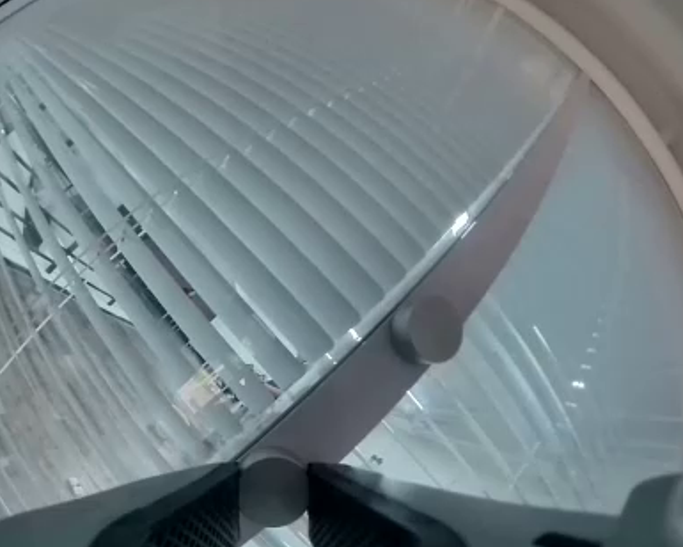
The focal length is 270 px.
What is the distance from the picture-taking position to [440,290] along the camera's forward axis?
13.8 centimetres

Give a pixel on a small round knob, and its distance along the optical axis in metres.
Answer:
[272, 489], 0.081 metres

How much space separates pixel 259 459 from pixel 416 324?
0.087 meters

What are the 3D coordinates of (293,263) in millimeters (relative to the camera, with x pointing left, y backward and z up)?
(22, -126, 5)

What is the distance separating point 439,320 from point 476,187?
0.339 ft

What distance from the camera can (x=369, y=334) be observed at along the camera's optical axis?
0.412ft

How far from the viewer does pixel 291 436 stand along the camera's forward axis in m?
0.100

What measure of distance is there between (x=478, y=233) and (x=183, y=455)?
0.621 feet

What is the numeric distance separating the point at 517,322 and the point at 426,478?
12.0 cm

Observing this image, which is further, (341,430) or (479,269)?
(479,269)

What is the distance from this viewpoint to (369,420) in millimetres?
112

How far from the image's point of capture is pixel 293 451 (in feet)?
0.317

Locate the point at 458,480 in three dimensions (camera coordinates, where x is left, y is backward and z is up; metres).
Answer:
(-0.082, -0.139, -0.124)

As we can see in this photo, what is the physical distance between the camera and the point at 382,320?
126 mm

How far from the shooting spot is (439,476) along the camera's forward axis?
0.445 ft

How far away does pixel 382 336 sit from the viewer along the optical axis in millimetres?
124
